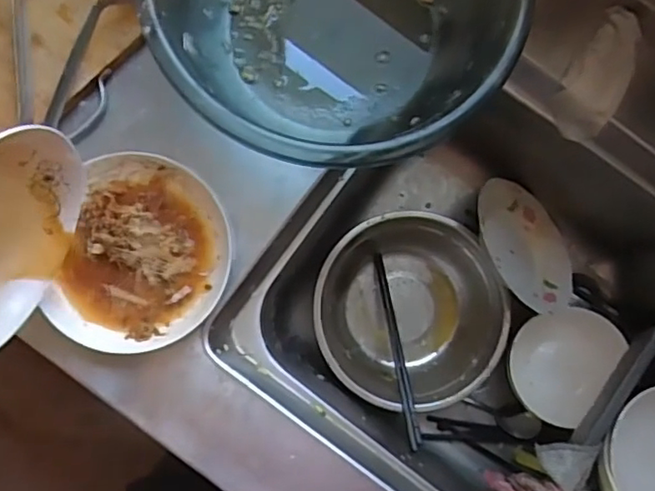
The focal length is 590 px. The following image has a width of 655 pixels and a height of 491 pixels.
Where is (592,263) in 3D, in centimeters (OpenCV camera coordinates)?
(35.2, 2.4, 78.3)

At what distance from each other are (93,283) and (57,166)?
0.133m

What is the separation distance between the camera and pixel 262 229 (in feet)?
1.837

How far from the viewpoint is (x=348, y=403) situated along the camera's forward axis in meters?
0.660

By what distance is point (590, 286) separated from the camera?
0.793m

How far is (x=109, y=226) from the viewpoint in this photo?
522mm

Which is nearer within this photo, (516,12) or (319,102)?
(516,12)

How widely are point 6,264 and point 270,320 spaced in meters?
0.285

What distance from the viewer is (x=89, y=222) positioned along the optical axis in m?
0.531

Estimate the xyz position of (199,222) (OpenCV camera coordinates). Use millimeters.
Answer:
(-117, -21, 541)

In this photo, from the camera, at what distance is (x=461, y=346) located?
750mm

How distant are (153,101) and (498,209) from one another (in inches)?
16.60

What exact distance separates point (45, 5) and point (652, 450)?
73.3 cm

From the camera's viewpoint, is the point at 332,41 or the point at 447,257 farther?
the point at 447,257

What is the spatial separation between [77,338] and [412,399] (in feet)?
1.230

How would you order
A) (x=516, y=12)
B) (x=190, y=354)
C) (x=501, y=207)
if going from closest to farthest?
(x=516, y=12)
(x=190, y=354)
(x=501, y=207)

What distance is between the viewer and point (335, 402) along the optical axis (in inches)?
25.64

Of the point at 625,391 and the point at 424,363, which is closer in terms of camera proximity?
the point at 625,391

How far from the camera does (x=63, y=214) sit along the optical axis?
1.528ft

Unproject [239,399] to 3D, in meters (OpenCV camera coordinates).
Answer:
(-0.079, 0.139, 0.537)

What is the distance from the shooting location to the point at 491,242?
700 millimetres

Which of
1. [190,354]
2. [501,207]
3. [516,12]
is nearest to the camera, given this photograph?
[516,12]

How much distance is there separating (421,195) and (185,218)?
358 mm
